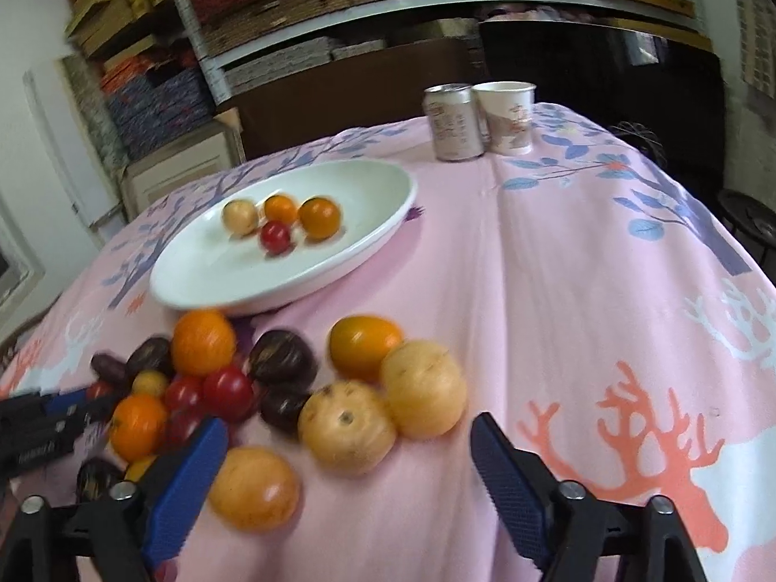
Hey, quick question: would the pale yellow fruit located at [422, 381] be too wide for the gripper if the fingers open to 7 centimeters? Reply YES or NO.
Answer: NO
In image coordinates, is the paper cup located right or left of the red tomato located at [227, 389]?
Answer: right
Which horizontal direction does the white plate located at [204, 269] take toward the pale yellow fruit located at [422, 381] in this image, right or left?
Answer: right
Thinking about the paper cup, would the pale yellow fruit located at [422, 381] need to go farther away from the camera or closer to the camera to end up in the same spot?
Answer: farther
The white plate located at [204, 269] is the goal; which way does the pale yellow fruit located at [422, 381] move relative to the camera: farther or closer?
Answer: farther
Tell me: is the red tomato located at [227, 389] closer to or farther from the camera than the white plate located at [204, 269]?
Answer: closer
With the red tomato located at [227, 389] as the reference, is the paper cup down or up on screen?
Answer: up
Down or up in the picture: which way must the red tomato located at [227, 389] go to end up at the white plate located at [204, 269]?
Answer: up
